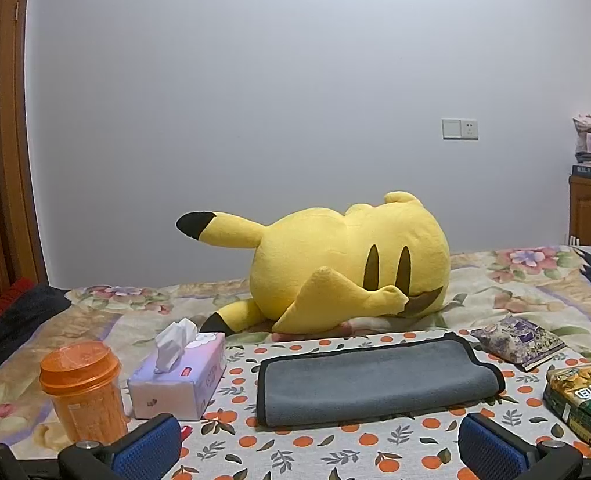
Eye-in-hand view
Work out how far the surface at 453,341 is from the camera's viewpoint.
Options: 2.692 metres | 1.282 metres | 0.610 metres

0.610 metres

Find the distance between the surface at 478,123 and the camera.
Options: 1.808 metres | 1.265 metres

1.808 metres

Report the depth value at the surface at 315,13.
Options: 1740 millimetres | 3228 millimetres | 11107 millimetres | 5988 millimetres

1740 millimetres

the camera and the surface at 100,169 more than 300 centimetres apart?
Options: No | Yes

No

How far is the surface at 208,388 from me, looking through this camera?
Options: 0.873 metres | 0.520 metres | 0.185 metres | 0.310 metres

0.520 metres

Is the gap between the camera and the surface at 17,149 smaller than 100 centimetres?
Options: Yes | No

No

